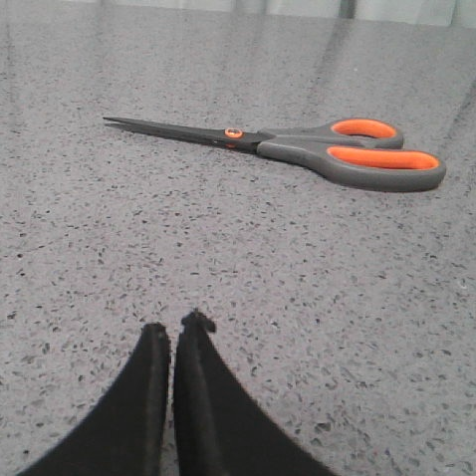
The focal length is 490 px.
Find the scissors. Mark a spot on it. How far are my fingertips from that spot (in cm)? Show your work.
Where the fingertips would meet: pixel (173, 358), depth ≈ 11.6 cm
Scissors: pixel (295, 151), depth ≈ 28.4 cm
Forward = object depth − fingertip depth = 28.4 − 11.6 = 16.8 cm
Right of the fingertips ≈ 7.0 cm
Down from the fingertips ≈ -7.2 cm
Total distance = √(forward² + right² + down²) = √(16.8² + 7.0² + (-7.2)²) = 19.6 cm
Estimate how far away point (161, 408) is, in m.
0.079
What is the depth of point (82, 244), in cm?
20.9
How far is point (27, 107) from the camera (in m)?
0.319
